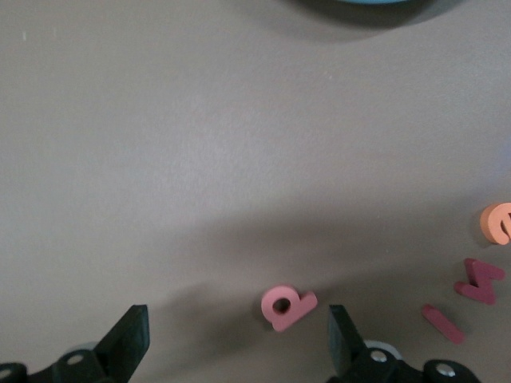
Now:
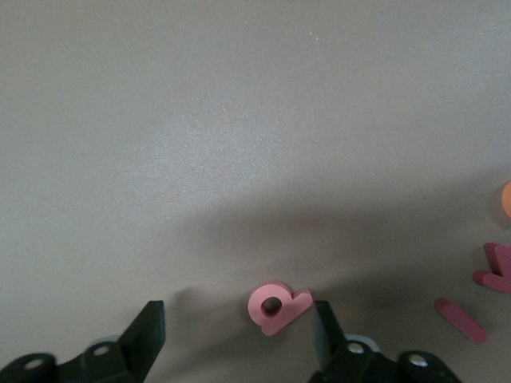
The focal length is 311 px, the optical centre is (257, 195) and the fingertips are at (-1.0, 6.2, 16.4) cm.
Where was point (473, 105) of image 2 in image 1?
[459, 141]
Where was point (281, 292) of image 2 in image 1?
[290, 294]
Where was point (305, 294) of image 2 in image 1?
[311, 296]
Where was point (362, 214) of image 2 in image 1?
[362, 229]
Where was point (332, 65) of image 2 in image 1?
[342, 100]
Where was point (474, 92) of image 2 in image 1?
[460, 130]
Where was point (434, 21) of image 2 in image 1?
[429, 68]
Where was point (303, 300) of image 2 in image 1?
[309, 301]
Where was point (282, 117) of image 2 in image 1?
[297, 143]
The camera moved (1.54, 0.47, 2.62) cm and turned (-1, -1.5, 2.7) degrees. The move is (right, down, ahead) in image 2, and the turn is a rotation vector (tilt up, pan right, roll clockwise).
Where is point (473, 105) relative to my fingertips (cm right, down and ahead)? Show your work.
Same point in image 1: (459, 141)
Lens distortion: small
With the camera's turn undone = (459, 141) rotated by (1, 1.5, -2.7) degrees = (469, 125)
Shift in y = 125 - 105 = 20 px
Pixels from centre = 125 - 195 = -70 px
Depth = (focal length * move down - pixels from centre * move ahead) / shift = (311 * 0.47 - (-70) * 2.62) / 20 = (146.17 - (-183.4)) / 20 = 329.57 / 20 = 16.5 cm
Right of the camera = (x - centre x) * depth / focal length = (473 - 257) * 16.5 / 311 = 11.5 cm
Down from the camera = (y - centre y) * depth / focal length = (105 - 195) * 16.5 / 311 = -4.8 cm
From the fingertips = (right, down, depth) - fingertips = (11.5, -4.8, 16.5) - (-1.0, 6.2, 16.4) = (12.5, -11.0, 0.1) cm
Would closing now pinch that exact spot? no
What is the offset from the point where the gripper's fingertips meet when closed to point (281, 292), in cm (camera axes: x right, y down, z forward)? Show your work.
Same point in image 1: (290, 294)
Lens distortion: small
With the camera's turn undone = (290, 294) rotated by (1, 1.5, -2.7) degrees = (303, 287)
Shift in x = 303 - 281 = 22 px
Pixels from centre = 303 - 257 = 46 px
Depth = (focal length * move right - pixels from centre * move ahead) / shift = (311 * 1.54 - 46 * 2.62) / 22 = (478.94 - 120.52) / 22 = 358.42 / 22 = 16.3 cm
Right of the camera = (x - centre x) * depth / focal length = (281 - 257) * 16.3 / 311 = 1.3 cm
Down from the camera = (y - centre y) * depth / focal length = (292 - 195) * 16.3 / 311 = 5.1 cm
From the fingertips = (right, down, depth) - fingertips = (1.3, 5.1, 16.3) - (-1.0, 6.2, 16.4) = (2.3, -1.1, -0.1) cm
Would closing now pinch that exact spot? maybe
